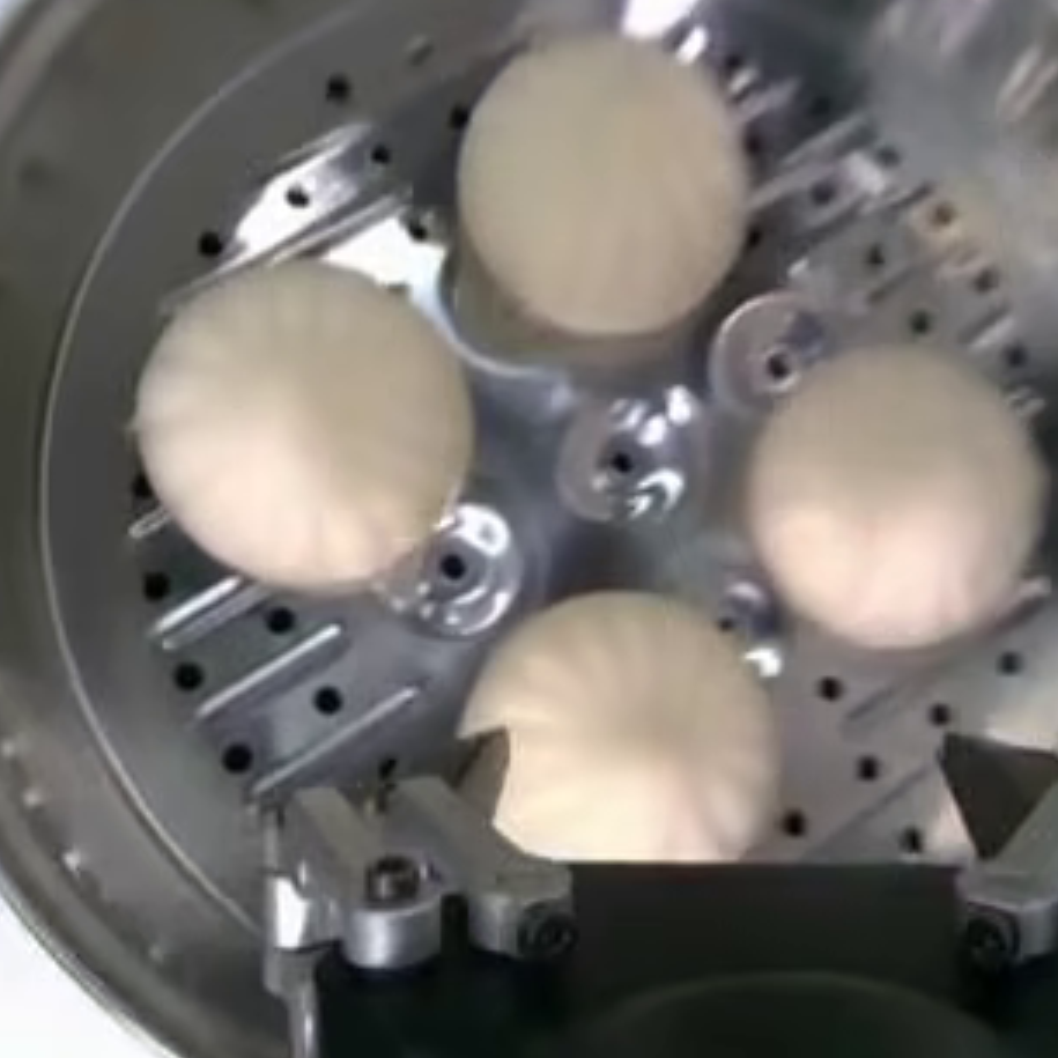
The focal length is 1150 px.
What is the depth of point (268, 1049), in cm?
20.6
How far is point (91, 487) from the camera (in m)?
0.28
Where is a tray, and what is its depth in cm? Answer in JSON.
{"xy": [636, 466], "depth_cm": 30.5}
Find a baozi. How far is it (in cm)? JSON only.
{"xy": [900, 497], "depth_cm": 27.0}
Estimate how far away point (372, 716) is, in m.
0.28
